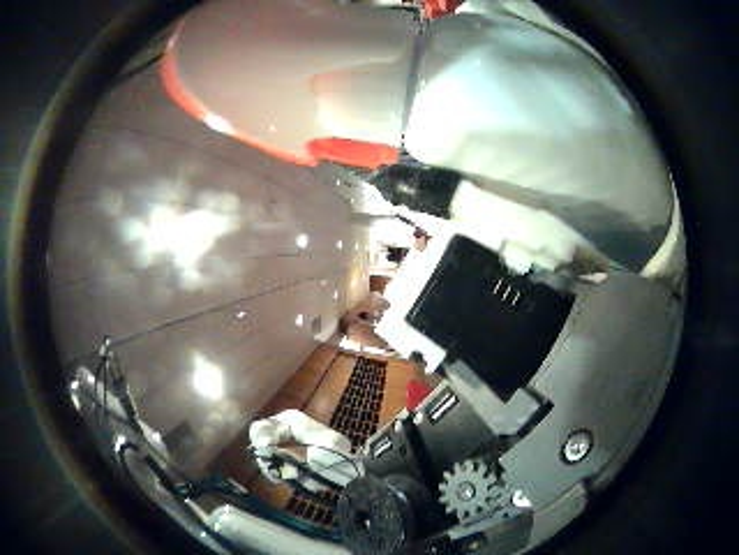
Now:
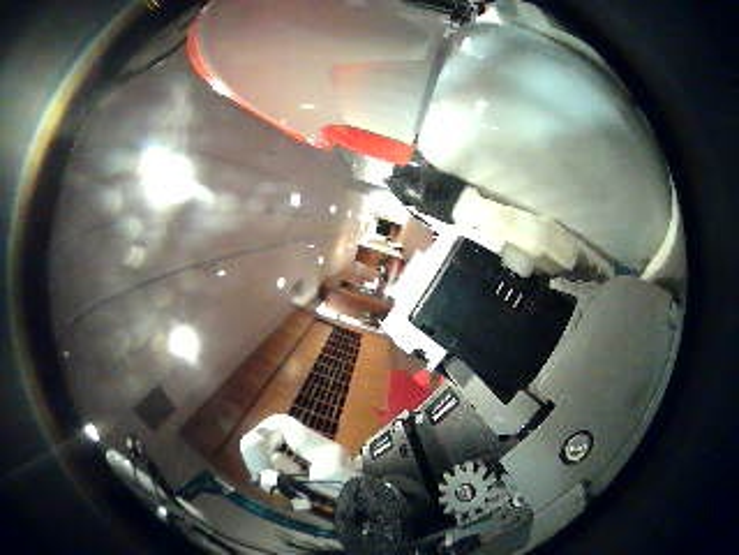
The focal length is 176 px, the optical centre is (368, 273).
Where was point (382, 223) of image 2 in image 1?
[392, 250]
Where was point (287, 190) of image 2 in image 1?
[293, 230]
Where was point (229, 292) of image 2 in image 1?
[250, 332]
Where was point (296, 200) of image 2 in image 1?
[303, 239]
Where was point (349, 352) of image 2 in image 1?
[376, 381]
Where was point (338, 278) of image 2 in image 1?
[356, 311]
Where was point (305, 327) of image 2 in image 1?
[329, 361]
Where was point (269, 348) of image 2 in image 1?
[294, 385]
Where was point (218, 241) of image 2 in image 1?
[237, 286]
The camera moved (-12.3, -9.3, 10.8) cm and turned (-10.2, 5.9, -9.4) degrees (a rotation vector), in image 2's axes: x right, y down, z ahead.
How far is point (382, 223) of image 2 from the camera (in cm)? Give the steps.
In image 1: (392, 250)
Lens distortion: small
With the camera's turn undone = (392, 250) rotated by (10.2, -5.9, 9.4) degrees = (380, 220)
Shift in y = 220 − 223 = -3 px, too small to triangulate
Estimated depth ≈ 574.3 cm
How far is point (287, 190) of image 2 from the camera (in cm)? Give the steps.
In image 1: (293, 230)
Lens distortion: too large to triangulate
Estimated depth ≈ 248.5 cm
